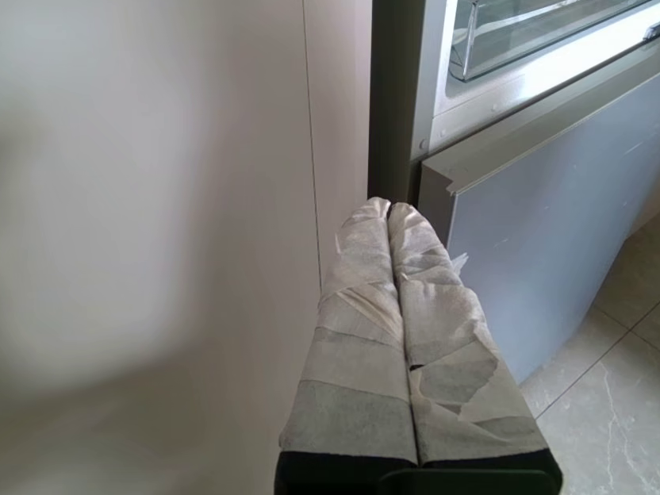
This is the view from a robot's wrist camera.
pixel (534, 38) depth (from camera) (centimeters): 58.9
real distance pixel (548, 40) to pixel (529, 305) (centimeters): 44.3
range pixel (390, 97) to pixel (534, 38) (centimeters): 21.7
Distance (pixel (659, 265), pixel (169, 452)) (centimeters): 145.2
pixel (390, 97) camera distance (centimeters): 50.1
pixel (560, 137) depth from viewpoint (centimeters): 58.6
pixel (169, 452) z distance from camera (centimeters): 60.4
